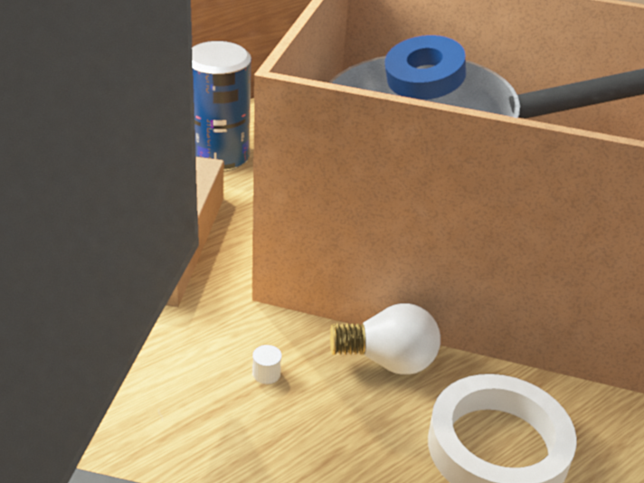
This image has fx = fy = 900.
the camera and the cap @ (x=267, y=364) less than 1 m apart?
yes
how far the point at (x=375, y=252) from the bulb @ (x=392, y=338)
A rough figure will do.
0.07 m
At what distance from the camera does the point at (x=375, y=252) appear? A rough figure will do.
0.72 m
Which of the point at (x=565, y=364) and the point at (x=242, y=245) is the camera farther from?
the point at (x=242, y=245)
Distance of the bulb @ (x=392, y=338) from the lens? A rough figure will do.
0.70 m
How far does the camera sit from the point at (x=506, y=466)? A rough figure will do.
0.66 m
